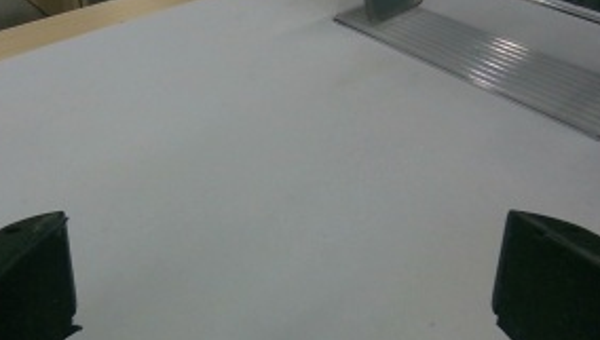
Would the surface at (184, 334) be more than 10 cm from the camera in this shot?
yes
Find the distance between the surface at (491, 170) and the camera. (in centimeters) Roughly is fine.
31 cm
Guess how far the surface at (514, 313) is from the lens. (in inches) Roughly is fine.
4 in
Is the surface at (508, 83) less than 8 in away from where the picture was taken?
no
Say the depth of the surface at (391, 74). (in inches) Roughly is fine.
15 in
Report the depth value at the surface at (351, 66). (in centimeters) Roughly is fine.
39 cm
